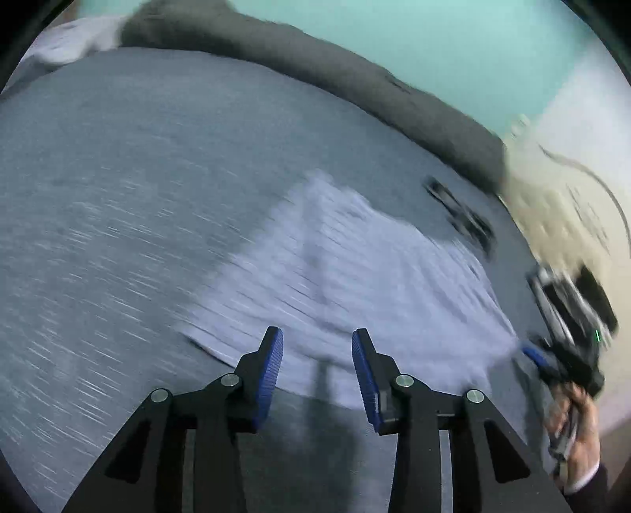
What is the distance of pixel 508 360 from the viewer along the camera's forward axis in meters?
0.296

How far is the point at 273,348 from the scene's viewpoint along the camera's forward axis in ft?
0.325

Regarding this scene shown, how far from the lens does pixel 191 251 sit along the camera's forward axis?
6.14 inches

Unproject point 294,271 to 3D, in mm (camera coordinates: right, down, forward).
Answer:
(-18, 2, 193)

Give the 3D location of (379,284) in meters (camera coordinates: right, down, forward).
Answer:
(0.062, 0.015, 0.233)

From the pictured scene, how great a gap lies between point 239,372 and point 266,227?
0.142 meters

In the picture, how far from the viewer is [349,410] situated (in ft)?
0.482

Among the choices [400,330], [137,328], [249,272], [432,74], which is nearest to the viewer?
[137,328]

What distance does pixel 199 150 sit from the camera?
0.713 feet

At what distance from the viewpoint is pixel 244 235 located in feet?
0.614

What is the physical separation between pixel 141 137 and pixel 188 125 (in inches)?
2.73

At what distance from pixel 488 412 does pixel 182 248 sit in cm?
19.1

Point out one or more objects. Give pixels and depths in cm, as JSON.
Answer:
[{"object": "pale blue garment", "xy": [355, 268], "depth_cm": 22.8}]

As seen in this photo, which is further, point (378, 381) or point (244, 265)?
point (244, 265)

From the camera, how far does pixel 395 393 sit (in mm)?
73

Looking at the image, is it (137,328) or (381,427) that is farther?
(137,328)

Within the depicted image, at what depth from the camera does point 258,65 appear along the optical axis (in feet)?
1.830

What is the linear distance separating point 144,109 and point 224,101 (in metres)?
0.146
